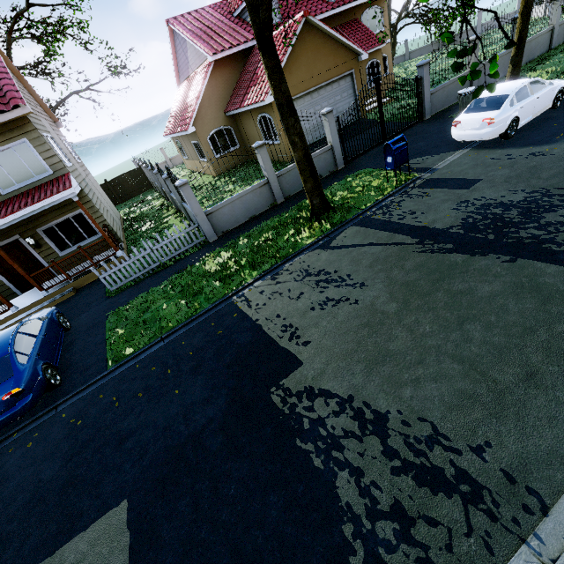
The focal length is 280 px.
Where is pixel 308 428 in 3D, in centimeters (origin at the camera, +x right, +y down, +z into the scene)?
(41, 226, 434)

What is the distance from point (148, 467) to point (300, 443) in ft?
8.75

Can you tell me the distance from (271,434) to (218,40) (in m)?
22.4

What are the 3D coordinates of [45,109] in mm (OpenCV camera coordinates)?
(-13425, -9775, 16000)

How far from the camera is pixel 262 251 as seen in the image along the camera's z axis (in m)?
9.10

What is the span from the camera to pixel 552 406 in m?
3.54

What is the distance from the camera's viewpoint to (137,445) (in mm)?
5141

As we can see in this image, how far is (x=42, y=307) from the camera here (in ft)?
36.9

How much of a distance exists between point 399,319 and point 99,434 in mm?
6363

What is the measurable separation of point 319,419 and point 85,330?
8326 mm

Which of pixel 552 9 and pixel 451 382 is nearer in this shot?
pixel 451 382

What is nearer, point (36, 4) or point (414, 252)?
point (414, 252)

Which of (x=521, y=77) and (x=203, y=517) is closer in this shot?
(x=203, y=517)

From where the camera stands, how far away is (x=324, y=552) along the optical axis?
3.20 m

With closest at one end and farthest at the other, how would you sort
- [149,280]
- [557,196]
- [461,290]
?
[461,290] < [557,196] < [149,280]

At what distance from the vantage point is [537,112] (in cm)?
995

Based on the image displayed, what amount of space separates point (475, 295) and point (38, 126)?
16.4m

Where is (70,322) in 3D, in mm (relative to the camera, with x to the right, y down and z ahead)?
(-7362, 1429, 9836)

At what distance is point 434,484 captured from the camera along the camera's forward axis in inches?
131

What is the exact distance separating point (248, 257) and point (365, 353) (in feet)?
17.0

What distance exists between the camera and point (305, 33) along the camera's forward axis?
14.2m

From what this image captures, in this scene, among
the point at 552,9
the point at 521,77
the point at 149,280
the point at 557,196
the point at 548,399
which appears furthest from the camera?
the point at 552,9

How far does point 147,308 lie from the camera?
885 centimetres
